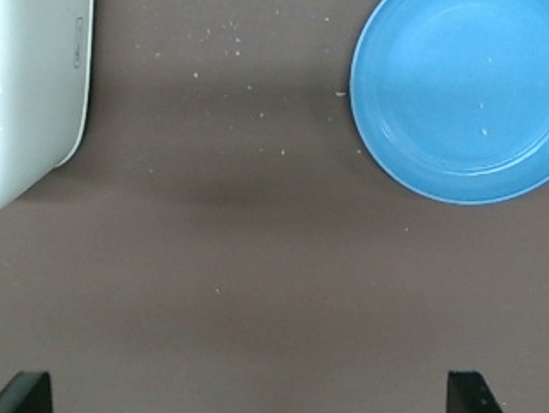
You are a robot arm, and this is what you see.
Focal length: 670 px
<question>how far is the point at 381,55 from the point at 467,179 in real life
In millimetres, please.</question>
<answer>Roughly 126 millimetres</answer>
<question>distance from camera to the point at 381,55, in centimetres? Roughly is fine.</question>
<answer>Roughly 51 centimetres</answer>
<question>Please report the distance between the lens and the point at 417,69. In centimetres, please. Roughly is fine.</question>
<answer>Roughly 52 centimetres</answer>
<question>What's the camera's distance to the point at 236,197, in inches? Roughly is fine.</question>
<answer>Roughly 23 inches</answer>
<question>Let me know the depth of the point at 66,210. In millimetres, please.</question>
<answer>Roughly 585 millimetres</answer>
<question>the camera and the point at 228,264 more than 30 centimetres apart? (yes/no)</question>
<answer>Yes</answer>
